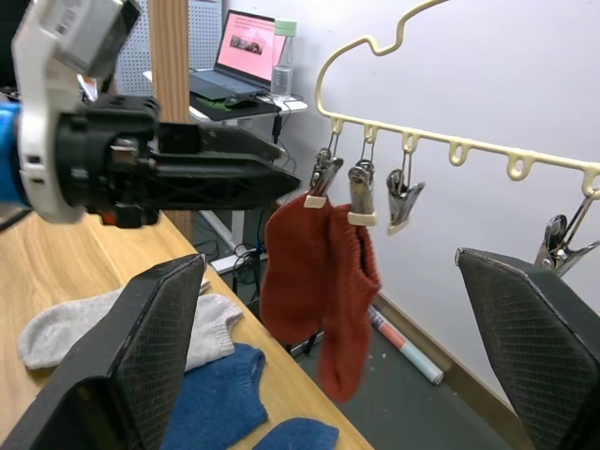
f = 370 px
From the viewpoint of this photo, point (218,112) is 1112 millimeters away.
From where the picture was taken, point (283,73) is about 1256 millimeters away.
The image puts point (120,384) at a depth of 59 millimeters.
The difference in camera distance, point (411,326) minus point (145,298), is 1149 millimeters.
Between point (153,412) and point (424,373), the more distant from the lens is point (424,373).
